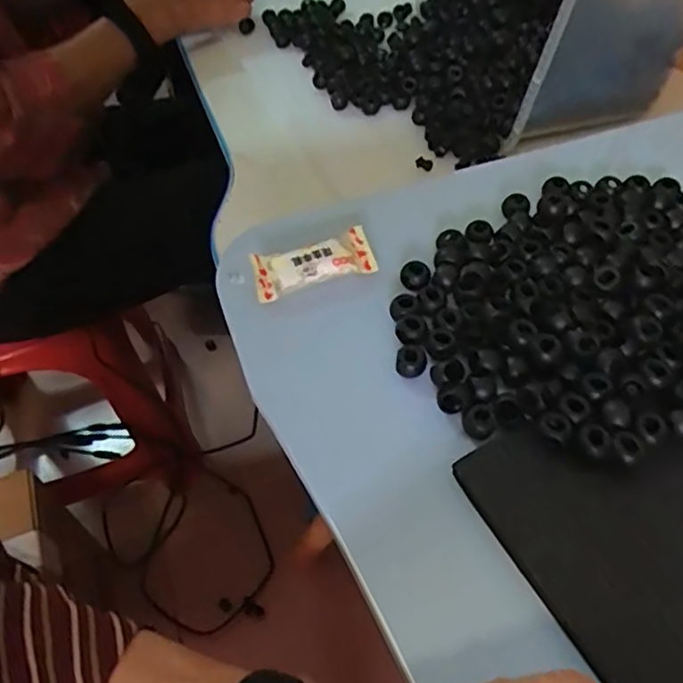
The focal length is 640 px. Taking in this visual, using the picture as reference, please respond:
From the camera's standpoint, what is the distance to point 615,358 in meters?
0.341

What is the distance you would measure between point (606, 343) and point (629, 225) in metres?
0.102

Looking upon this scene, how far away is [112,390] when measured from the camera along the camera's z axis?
857 millimetres

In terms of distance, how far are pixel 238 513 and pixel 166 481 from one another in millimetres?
133

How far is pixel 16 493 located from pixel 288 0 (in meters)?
0.677

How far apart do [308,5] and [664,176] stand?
461 mm

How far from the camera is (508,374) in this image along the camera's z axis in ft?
1.140

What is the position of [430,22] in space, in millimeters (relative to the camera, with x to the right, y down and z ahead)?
(93, -332, 672)

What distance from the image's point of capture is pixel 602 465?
1.009ft

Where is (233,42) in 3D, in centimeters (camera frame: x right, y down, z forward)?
(-11.6, -31.9, 68.8)

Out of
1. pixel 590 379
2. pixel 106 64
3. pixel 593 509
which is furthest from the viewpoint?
pixel 106 64

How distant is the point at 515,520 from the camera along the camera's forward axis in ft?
0.984

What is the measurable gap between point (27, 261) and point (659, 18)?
0.585 meters

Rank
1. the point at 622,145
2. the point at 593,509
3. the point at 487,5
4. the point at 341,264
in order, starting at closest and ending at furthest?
1. the point at 593,509
2. the point at 341,264
3. the point at 622,145
4. the point at 487,5

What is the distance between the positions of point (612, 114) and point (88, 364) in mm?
627

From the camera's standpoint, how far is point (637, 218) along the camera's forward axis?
41.1 cm

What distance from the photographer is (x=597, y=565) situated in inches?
11.28

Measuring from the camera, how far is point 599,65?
507 mm

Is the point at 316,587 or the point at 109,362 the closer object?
the point at 109,362

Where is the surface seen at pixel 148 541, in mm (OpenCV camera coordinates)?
(-310, 322, 1036)

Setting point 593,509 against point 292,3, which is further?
point 292,3

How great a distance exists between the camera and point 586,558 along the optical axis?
28.8 cm

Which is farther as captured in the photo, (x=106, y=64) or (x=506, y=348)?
(x=106, y=64)
